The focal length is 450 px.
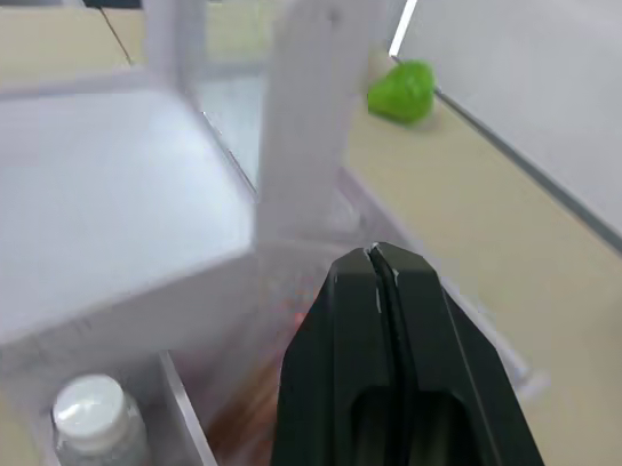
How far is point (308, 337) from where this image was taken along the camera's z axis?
0.229 feet

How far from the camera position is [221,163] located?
0.260 meters

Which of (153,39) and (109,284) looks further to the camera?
(153,39)

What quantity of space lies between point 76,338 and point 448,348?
0.180m

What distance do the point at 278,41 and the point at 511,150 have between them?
57.5 cm

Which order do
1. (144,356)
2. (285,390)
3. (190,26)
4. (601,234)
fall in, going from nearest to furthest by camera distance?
(285,390)
(144,356)
(190,26)
(601,234)

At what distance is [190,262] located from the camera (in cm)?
20.7

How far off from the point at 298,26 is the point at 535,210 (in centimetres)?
47.4

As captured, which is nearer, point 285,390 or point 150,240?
point 285,390

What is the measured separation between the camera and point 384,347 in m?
0.063

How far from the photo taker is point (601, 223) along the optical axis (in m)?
0.564

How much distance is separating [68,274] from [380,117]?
46.9cm

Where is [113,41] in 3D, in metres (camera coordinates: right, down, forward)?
(-0.250, -0.243, 0.570)

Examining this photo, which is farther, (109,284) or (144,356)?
(144,356)

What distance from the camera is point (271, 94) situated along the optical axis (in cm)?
15.3

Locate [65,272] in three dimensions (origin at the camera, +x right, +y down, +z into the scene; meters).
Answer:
(-0.103, 0.016, 0.194)

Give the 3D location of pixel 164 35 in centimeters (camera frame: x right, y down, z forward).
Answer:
(-9.2, -12.3, 27.9)

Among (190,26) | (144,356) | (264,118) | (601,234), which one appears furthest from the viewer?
(601,234)

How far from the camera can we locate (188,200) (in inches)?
9.34

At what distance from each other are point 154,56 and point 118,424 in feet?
0.730

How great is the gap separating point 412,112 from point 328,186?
38.7 centimetres

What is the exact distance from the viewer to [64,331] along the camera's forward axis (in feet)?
0.619

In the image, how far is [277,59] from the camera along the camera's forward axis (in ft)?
0.479
